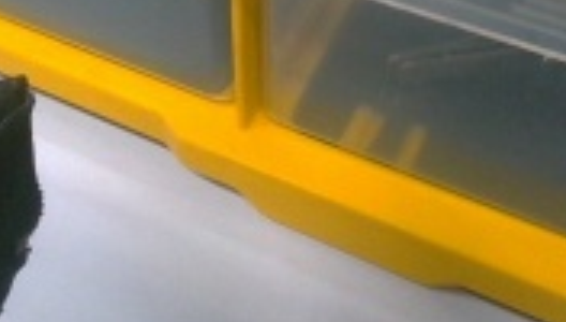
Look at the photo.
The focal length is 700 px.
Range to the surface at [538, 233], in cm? 17 cm
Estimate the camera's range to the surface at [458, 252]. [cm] 17 cm
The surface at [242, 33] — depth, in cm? 16 cm
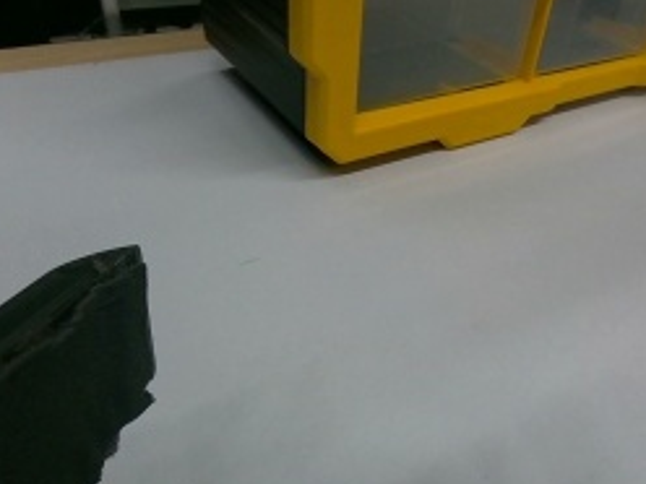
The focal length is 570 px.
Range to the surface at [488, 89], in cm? 30 cm
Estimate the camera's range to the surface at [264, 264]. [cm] 22 cm
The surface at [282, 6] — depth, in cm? 24 cm
